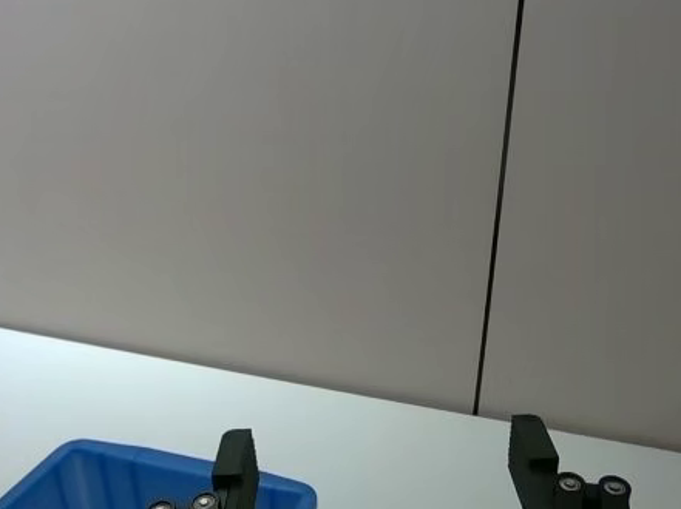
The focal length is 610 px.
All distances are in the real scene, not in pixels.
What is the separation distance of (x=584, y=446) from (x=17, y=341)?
1.943ft

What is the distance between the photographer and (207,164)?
56.4 cm

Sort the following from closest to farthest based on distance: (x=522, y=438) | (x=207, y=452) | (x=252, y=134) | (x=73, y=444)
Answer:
(x=522, y=438) → (x=73, y=444) → (x=207, y=452) → (x=252, y=134)

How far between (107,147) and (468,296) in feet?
1.201

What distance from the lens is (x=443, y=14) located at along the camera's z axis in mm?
462

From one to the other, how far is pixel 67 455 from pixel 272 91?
32.1 centimetres

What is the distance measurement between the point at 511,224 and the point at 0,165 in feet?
1.677

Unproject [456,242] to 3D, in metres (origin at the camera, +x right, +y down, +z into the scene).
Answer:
(0.099, -0.010, 0.516)

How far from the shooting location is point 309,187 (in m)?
0.540

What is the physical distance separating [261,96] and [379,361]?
0.263 metres

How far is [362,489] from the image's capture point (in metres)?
0.461

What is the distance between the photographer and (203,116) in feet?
1.802

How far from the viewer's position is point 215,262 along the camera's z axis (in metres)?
0.597

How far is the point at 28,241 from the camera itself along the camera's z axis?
659mm

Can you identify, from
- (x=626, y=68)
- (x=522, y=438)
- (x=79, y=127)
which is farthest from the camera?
(x=79, y=127)

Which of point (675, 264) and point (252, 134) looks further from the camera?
point (252, 134)

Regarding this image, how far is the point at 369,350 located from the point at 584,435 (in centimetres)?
20.8

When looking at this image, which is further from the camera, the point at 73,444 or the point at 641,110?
the point at 641,110

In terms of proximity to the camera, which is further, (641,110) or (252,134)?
(252,134)

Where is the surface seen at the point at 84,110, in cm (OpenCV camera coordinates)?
(-23.9, -13.5, 58.5)

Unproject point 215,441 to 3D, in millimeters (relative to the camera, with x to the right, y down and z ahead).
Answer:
(-107, 161, 518)

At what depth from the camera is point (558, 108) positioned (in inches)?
18.00

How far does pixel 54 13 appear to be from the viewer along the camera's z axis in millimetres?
560
